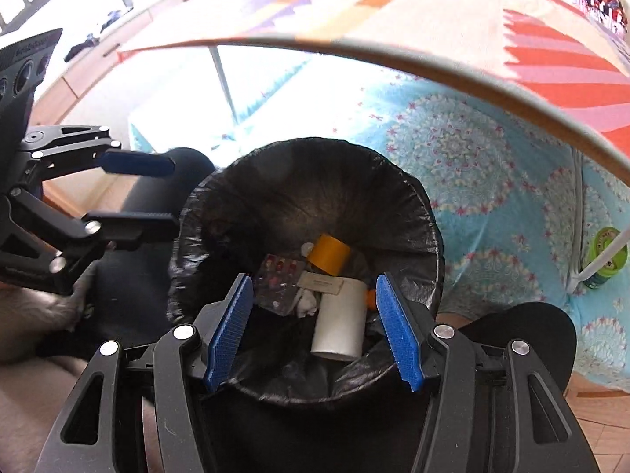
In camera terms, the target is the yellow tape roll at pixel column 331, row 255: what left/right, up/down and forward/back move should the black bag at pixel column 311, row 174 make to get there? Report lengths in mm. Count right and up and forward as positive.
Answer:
[22, -90, 49]
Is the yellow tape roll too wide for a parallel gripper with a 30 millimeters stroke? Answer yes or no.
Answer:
Yes
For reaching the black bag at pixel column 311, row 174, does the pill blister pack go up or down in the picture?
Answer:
up
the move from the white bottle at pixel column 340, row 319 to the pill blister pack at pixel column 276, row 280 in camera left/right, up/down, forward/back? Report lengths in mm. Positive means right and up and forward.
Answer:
[-79, 33, 54]
